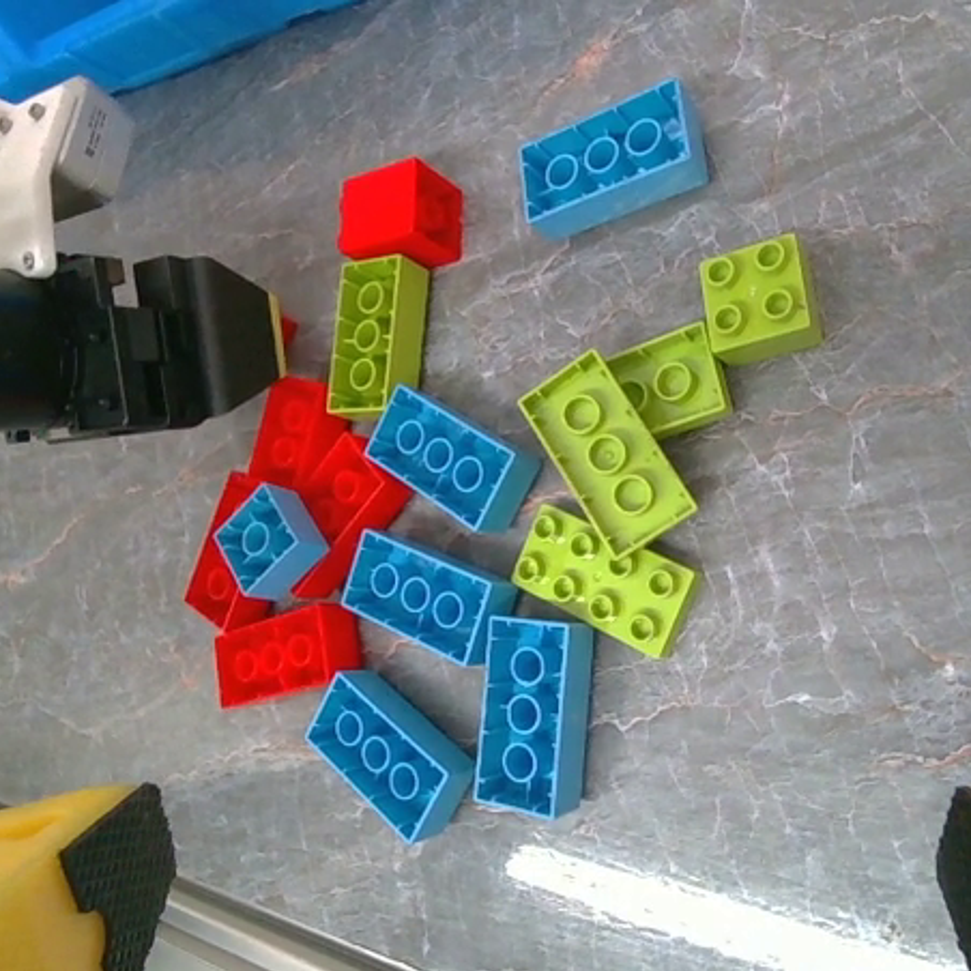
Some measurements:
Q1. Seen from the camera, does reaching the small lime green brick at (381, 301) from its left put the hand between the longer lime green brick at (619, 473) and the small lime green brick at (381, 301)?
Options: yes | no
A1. no

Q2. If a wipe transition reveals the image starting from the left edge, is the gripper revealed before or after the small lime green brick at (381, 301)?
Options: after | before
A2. after

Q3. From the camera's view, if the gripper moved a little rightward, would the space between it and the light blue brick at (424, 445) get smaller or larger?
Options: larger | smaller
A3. larger

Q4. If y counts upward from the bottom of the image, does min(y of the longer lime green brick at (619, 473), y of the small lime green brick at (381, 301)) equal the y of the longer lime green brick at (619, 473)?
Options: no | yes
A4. yes

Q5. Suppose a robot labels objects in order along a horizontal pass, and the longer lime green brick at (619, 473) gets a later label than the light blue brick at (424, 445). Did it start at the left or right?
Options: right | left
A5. left

